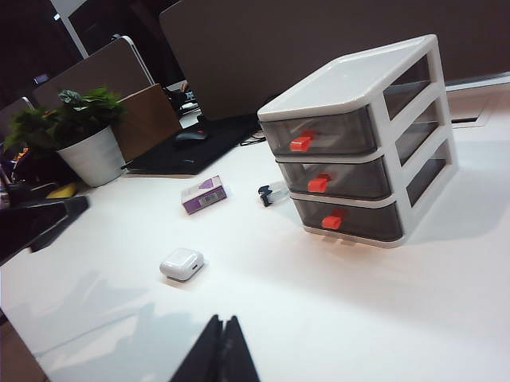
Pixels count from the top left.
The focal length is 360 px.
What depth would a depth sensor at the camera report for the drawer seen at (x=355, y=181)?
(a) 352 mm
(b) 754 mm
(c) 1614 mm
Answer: a
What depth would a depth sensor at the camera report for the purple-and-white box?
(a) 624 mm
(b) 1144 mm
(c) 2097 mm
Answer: a
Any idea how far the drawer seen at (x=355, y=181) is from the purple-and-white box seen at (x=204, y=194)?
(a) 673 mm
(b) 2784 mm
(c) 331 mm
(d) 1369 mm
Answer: c
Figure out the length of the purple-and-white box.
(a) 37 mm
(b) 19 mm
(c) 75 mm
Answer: c
